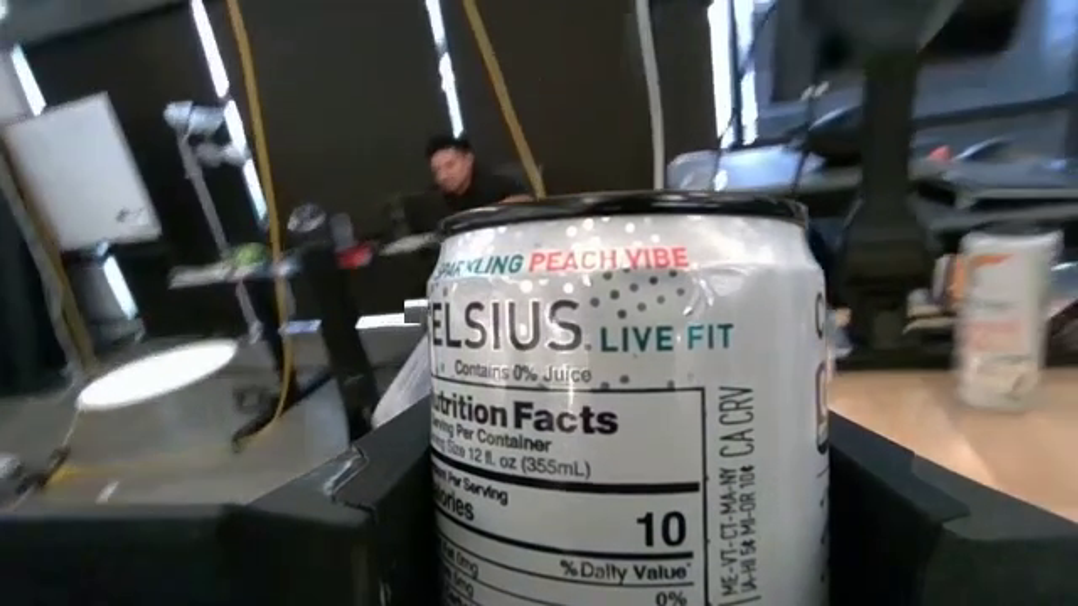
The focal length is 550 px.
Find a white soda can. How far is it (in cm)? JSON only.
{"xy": [624, 356], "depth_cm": 6.3}
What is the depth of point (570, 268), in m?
0.064
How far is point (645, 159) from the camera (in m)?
2.799
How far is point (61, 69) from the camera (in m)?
3.579
